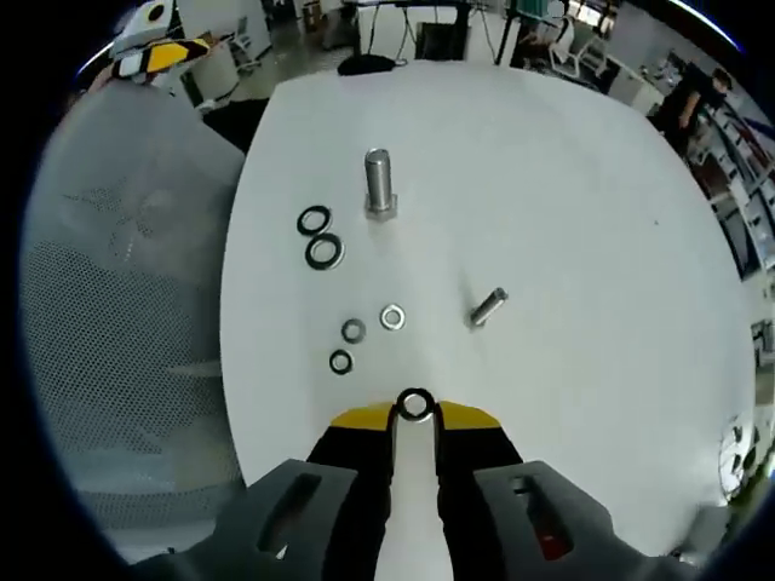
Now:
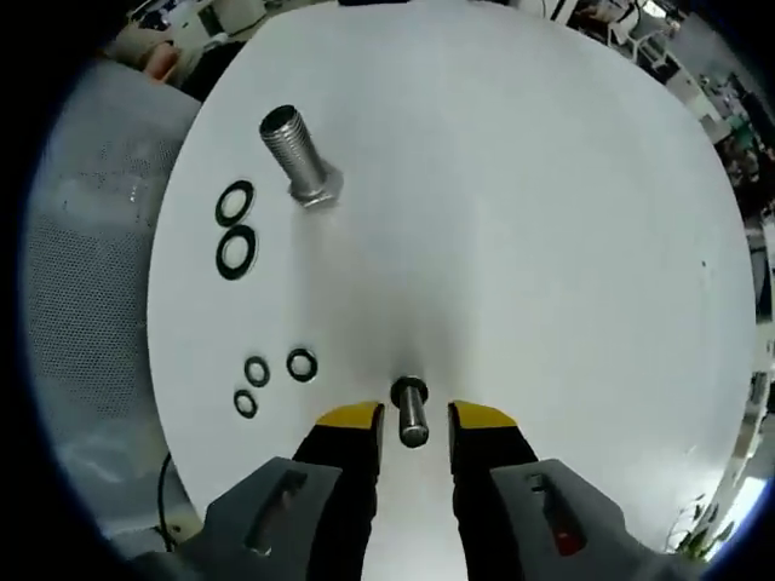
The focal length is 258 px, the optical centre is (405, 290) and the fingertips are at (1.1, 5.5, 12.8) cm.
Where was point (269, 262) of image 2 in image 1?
[353, 256]
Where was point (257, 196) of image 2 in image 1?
[333, 215]
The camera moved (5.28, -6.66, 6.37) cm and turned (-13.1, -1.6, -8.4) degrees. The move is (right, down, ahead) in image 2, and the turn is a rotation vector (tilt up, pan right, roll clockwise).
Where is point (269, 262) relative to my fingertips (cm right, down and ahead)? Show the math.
In image 1: (353, 256)
Lens distortion: too large to triangulate
Depth ≈ 13.7 cm
Right of the camera ≈ -8.1 cm
Down from the camera ≈ -1.7 cm
From the fingertips = (right, down, depth) − fingertips = (-8.1, -1.7, 13.7) − (1.1, 5.5, 12.8) = (-9.2, -7.2, 0.9) cm
If I closed now, would that point be between the fingertips? no
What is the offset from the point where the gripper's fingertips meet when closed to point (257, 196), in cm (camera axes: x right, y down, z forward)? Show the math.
In image 1: (333, 215)
Lens distortion: too large to triangulate
Depth ≈ 14.3 cm
Right of the camera ≈ -9.9 cm
Down from the camera ≈ -6.3 cm
From the fingertips = (right, down, depth) − fingertips = (-9.9, -6.3, 14.3) − (1.1, 5.5, 12.8) = (-11.0, -11.8, 1.5) cm
If I closed now, would that point be between the fingertips? no
